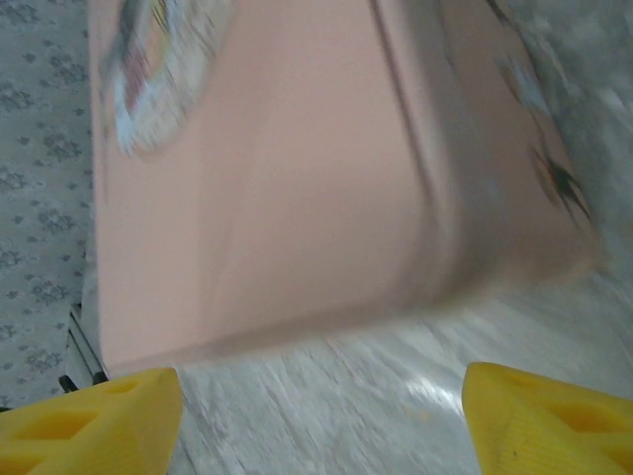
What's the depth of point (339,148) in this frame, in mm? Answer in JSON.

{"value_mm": 68}

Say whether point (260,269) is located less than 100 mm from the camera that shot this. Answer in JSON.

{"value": true}

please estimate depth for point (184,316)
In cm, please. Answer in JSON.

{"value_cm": 11.3}

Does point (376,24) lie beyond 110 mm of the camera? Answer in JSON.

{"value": false}

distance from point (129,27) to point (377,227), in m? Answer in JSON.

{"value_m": 0.157}

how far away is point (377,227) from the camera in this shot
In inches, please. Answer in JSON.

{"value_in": 2.4}

